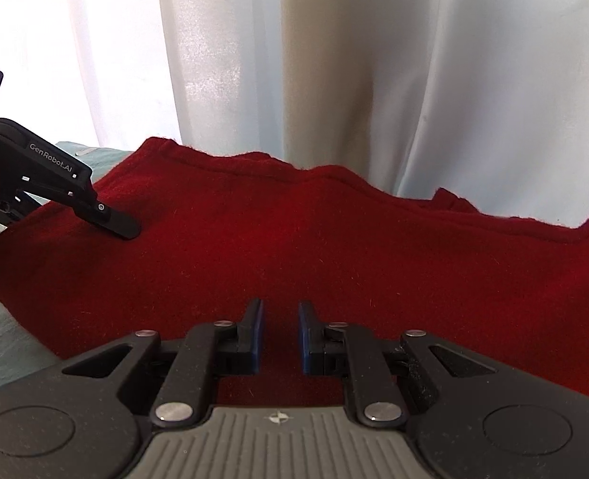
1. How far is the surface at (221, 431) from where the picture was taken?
5.0 cm
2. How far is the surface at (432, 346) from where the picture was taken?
8.1 cm
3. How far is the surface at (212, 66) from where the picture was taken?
37.8 cm
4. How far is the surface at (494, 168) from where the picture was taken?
33.3 cm
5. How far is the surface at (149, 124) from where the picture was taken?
46.4 cm
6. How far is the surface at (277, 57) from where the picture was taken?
34.3 cm
